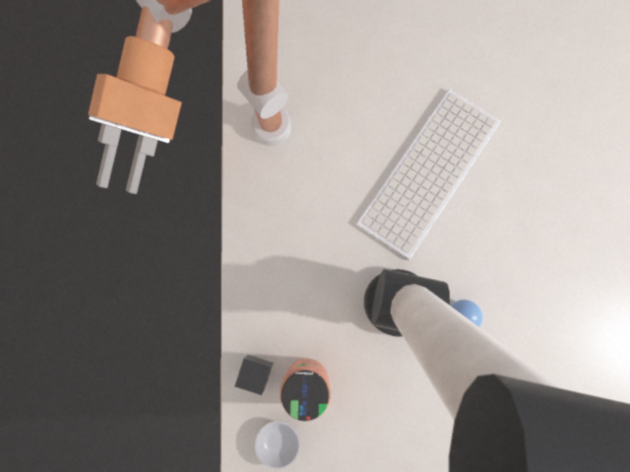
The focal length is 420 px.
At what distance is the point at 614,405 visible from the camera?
220 mm

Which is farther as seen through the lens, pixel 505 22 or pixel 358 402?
pixel 505 22

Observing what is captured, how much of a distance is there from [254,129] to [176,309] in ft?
3.551

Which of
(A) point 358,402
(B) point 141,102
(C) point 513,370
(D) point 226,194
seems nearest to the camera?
(C) point 513,370

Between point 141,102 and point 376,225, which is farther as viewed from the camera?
point 376,225

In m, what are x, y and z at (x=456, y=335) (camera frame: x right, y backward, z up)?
(0.133, -0.394, -0.094)

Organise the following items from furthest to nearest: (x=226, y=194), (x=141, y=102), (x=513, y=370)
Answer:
(x=226, y=194)
(x=141, y=102)
(x=513, y=370)

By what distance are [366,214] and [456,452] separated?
0.619 meters

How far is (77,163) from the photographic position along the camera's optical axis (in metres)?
1.791

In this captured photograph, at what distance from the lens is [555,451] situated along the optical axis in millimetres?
186

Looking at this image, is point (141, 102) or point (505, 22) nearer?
point (141, 102)

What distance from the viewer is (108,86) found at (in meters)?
0.609

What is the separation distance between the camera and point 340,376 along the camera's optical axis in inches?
32.26

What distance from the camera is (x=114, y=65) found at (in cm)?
185.6

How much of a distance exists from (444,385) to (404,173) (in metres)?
0.573

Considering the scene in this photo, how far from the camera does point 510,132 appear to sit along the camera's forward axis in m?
0.891

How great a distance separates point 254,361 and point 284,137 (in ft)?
1.481

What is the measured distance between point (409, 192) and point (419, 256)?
0.434ft

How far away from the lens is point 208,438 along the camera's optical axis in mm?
1628

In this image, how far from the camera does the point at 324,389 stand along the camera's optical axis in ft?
2.273

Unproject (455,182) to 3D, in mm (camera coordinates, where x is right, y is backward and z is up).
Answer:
(288, -858, 110)

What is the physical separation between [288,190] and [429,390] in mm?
489

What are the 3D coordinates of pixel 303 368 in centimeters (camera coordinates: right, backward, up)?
(-1.9, -71.6, -22.7)
